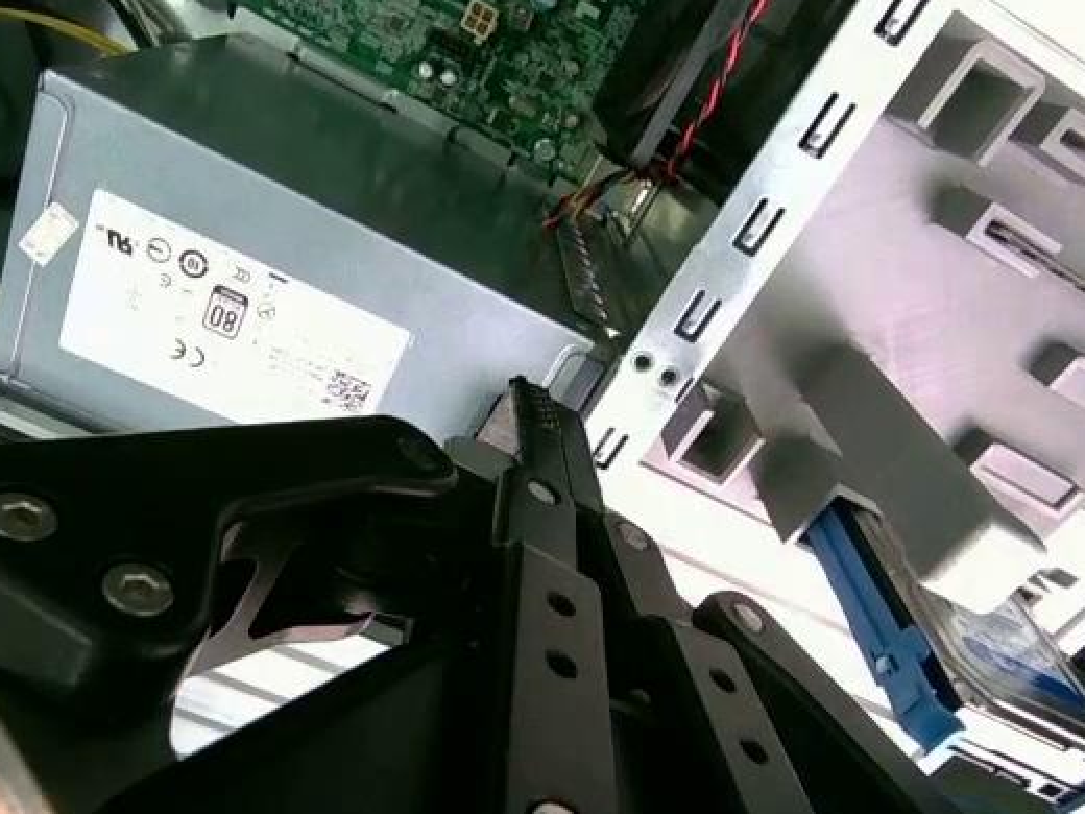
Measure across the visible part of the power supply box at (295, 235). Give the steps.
True size ~ 14.6 cm
Edge pixels: (12, 228), (552, 242)
Size in pixels = sqrt((552 - 12)**2 + (242 - 228)**2) = 540 px
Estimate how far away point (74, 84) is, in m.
0.172
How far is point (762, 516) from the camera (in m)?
0.408
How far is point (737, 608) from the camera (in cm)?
11.7
